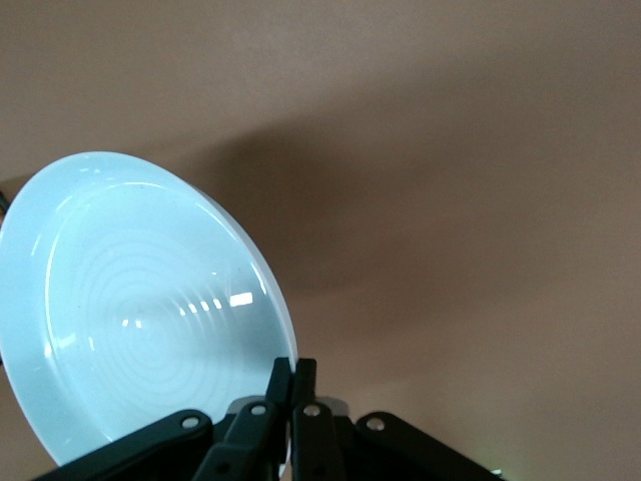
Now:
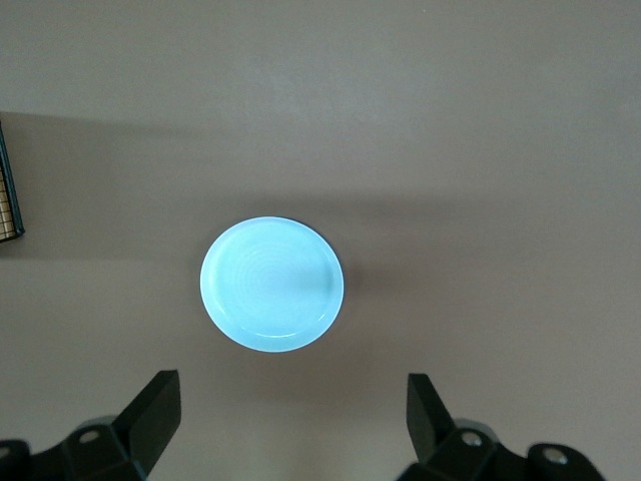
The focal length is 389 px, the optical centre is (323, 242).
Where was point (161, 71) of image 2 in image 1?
[138, 75]
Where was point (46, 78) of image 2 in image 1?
[22, 129]
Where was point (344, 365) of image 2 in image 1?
[442, 328]
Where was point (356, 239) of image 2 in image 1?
[421, 193]
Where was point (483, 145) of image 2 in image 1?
[554, 26]
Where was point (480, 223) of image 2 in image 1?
[568, 127]
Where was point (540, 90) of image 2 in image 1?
out of view
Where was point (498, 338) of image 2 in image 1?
[614, 251]
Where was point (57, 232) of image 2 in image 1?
hidden
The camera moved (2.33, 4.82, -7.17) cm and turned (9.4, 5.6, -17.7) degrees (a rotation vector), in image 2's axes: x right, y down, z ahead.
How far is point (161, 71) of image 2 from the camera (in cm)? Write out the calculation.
In image 1: (138, 75)
Lens distortion: small
With the camera's turn undone = (138, 75) rotated by (-9.4, -5.6, 17.7) degrees = (154, 88)
Parallax in y = 88 - 71 = 17 px
Pixels from centre = 88 - 242 = -154 px
Depth = (focal length × move down - pixels from centre × move ahead) / parallax = (389 × 4.82 - (-154) × (-7.17)) / 17 = (1874.98 - 1104.18) / 17 = 770.8 / 17 = 45.3 cm
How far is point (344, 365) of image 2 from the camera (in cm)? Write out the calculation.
In image 1: (442, 328)
Lens distortion: small
With the camera's turn undone = (442, 328) rotated by (-9.4, -5.6, 17.7) degrees = (365, 423)
Parallax in y = 423 - 365 = 58 px
Pixels from centre = 423 - 242 = 181 px
Depth = (focal length × move down - pixels from centre × move ahead) / parallax = (389 × 4.82 - 181 × (-7.17)) / 58 = (1874.98 - (-1297.77)) / 58 = 3172.75 / 58 = 54.7 cm
